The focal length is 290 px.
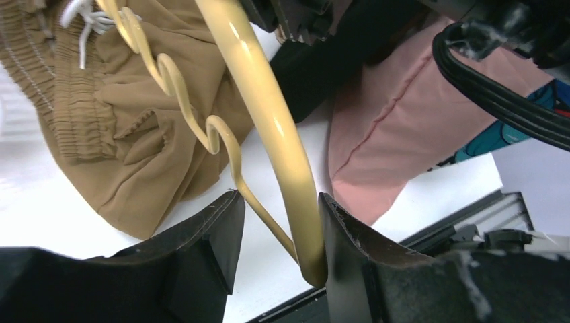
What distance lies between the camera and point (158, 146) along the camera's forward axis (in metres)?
0.24

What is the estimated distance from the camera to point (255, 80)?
80 millimetres

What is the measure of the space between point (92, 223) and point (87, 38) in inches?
7.14

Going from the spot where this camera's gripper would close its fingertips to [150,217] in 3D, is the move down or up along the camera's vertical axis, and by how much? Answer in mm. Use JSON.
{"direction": "down", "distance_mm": 30}

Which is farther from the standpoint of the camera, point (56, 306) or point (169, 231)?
point (169, 231)

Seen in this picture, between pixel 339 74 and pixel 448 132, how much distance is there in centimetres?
12.8

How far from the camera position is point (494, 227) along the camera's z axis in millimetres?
598

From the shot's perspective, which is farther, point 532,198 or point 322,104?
point 532,198

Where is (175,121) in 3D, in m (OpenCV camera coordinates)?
(-0.097, -0.037, 0.247)

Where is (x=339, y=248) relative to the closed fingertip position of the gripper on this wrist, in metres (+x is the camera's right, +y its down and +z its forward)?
(0.020, 0.009, -0.061)

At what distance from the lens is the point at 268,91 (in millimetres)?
81

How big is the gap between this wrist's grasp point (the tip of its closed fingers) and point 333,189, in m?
0.26

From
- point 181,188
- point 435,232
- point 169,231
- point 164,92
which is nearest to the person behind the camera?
point 169,231

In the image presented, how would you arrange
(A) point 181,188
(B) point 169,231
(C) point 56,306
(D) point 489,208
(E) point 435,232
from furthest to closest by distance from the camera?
(D) point 489,208
(E) point 435,232
(A) point 181,188
(B) point 169,231
(C) point 56,306

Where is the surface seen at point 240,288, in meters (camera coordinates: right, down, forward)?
(-0.056, 0.142, 0.336)

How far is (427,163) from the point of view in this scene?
0.31 metres

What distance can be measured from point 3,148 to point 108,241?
0.12 metres

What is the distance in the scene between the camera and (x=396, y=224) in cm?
47.0

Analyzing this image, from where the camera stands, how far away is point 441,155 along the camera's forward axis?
296 millimetres

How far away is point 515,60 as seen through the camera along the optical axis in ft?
0.69

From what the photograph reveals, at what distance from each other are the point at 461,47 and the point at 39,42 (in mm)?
348

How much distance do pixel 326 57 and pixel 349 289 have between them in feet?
0.93

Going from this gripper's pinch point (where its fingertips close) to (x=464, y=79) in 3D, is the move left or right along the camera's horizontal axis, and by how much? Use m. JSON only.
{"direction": "right", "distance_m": 0.049}

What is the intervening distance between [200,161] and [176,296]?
255mm

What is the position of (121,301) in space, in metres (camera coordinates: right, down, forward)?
(-0.031, 0.025, 0.053)

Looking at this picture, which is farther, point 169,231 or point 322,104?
point 322,104

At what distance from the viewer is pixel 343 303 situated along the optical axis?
0.08m
